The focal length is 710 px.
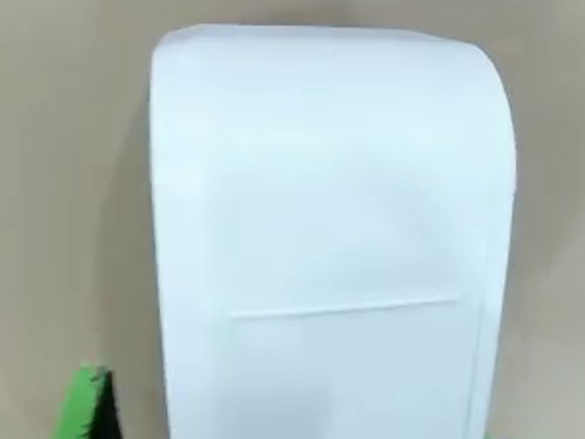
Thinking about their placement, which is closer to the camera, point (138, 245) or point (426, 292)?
point (426, 292)

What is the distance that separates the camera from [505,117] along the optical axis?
9.0 cm

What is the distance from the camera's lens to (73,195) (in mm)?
155

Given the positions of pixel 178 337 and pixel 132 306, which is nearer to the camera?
pixel 178 337

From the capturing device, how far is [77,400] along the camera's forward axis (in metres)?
0.132

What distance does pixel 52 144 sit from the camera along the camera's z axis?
0.151 meters

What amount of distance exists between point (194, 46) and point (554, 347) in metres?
0.140

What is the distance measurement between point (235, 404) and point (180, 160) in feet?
0.115

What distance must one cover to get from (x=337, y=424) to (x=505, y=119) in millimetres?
48

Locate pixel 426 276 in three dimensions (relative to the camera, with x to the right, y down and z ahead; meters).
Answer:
(0.018, 0.008, 0.094)

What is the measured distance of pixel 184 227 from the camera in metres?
0.088

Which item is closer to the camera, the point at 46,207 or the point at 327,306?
the point at 327,306

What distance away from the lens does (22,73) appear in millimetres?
146

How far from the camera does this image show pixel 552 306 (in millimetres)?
180

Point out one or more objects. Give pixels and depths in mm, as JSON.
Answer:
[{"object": "clock", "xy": [329, 317], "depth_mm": 94}]

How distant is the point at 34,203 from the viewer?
6.09 inches

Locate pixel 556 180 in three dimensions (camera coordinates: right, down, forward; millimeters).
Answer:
(65, -10, 169)
